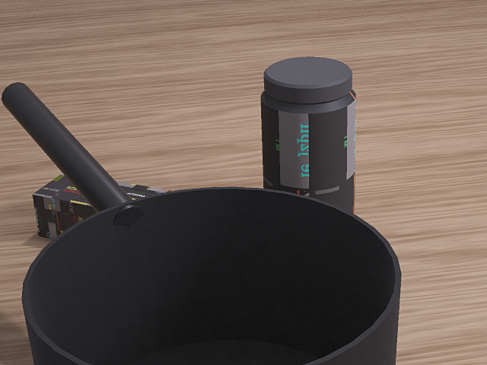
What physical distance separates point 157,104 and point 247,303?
45.5cm

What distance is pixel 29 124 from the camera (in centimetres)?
68.4

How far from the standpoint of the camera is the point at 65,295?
0.582 m

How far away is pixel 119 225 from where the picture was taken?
1.989ft

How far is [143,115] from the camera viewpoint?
1040mm

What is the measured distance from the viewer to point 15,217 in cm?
84.4

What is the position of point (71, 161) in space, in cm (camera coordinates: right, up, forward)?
(-11.1, 1.4, 64.4)

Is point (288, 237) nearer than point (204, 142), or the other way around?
point (288, 237)

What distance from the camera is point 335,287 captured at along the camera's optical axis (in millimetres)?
611

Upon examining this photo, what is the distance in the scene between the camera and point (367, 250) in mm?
572

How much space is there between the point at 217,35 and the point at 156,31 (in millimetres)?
84

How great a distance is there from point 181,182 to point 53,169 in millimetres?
126

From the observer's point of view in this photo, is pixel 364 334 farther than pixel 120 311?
No

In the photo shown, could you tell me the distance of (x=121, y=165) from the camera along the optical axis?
3.051 ft

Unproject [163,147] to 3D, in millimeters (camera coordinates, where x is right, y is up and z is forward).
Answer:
(-77, 33, 962)

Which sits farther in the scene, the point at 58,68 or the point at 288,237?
the point at 58,68

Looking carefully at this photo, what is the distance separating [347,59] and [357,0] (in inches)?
9.89
